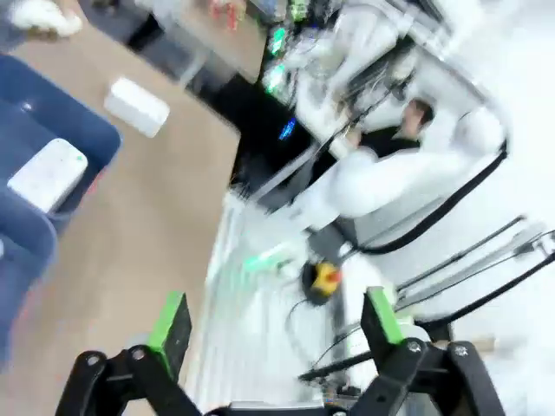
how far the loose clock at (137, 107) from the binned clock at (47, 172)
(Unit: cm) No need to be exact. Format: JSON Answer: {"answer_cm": 28}
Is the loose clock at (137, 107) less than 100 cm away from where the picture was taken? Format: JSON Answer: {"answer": true}
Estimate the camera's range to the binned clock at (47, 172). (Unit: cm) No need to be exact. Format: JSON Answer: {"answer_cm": 34}
